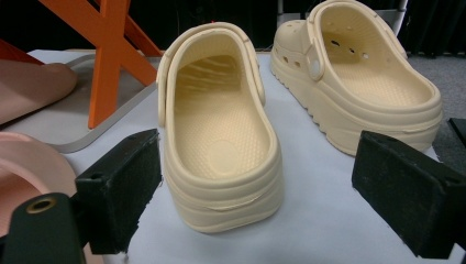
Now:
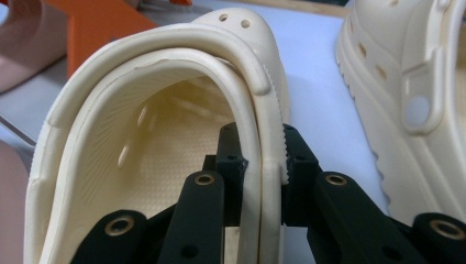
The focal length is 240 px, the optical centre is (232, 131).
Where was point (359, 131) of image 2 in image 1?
[295, 102]
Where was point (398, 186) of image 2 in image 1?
[320, 112]
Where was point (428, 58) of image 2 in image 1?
[312, 43]
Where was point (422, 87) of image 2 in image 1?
[313, 56]
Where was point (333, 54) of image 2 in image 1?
[270, 71]
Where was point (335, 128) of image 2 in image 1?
[281, 103]
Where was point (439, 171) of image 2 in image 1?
[331, 88]
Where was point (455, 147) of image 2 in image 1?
[333, 75]
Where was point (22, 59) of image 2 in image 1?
[32, 97]
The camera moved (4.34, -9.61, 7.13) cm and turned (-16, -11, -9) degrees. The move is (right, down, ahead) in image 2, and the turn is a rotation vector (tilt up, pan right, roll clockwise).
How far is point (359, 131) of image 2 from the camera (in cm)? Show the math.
In image 1: (295, 102)
Lens distortion: small
Without the rotation = (295, 102) rotated by (16, 11, 9) degrees = (365, 41)
Disparity in y = 41 - 131 = -90 px
Pixels from centre = 41 - 131 = -90 px
Depth = (focal length * move down - pixels from centre * move ahead) / disparity = (240 * (-9.61) - (-90) * 7.13) / (-90) = (-2306.4 - (-641.7)) / (-90) = -1664.7 / (-90) = 18.5 cm
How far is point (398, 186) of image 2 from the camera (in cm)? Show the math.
In image 1: (320, 112)
Lens distortion: small
Without the rotation = (320, 112) rotated by (16, 11, 9) degrees = (392, 56)
Disparity in y = 56 - 186 = -130 px
Pixels from centre = 56 - 131 = -75 px
Depth = (focal length * move down - pixels from centre * move ahead) / disparity = (240 * (-9.61) - (-75) * 7.13) / (-130) = (-2306.4 - (-534.75)) / (-130) = -1771.65 / (-130) = 13.6 cm
